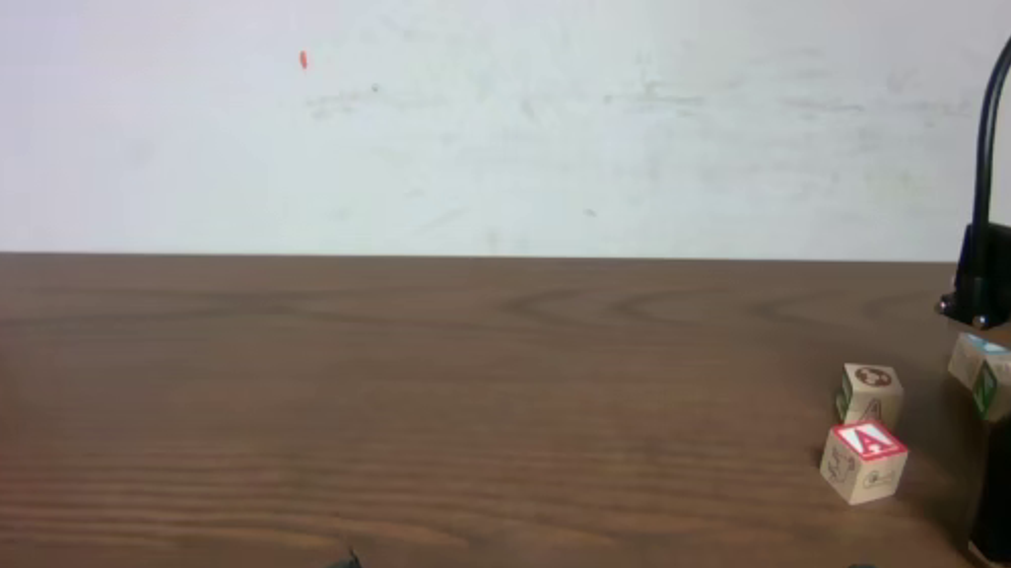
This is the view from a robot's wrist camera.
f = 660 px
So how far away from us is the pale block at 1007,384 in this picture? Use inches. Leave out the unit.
15.4
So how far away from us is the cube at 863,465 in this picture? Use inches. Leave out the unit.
12.9
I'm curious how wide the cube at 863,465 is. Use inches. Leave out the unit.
1.8
